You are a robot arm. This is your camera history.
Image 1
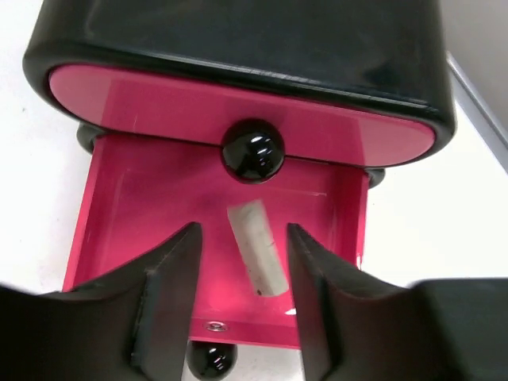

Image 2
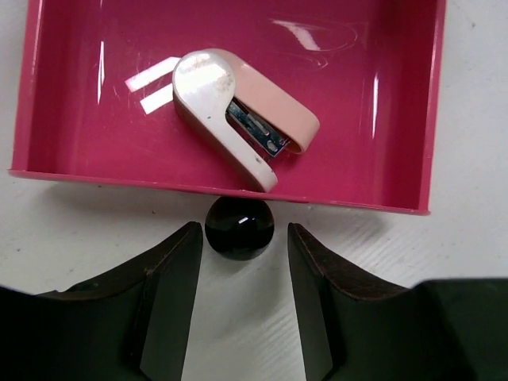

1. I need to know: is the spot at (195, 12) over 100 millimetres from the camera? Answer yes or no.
yes
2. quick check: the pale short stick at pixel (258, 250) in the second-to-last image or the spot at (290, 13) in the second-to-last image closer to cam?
the spot at (290, 13) in the second-to-last image
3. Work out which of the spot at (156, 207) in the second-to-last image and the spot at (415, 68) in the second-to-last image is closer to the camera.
the spot at (415, 68) in the second-to-last image
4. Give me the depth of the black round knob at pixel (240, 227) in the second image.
128 millimetres
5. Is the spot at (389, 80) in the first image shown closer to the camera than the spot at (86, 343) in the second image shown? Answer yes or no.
no
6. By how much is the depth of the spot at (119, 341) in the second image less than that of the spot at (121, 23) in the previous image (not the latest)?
52 millimetres
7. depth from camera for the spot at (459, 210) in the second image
191 millimetres
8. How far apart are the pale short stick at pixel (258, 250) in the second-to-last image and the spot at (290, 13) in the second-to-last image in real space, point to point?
118 millimetres
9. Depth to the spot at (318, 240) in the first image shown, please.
220 millimetres
